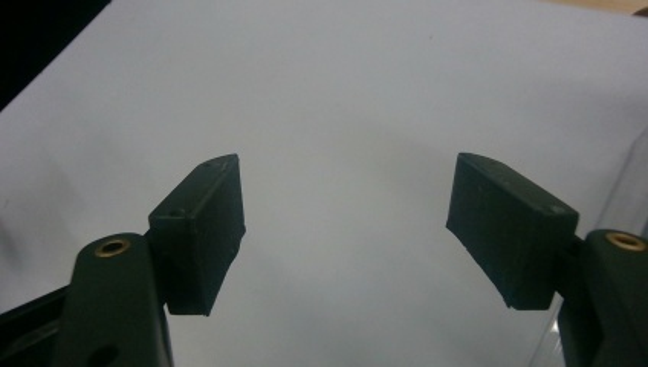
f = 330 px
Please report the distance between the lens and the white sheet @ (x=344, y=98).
approximately 0.241 meters

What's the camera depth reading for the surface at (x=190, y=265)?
approximately 0.074 meters

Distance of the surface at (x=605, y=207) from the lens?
approximately 0.157 meters

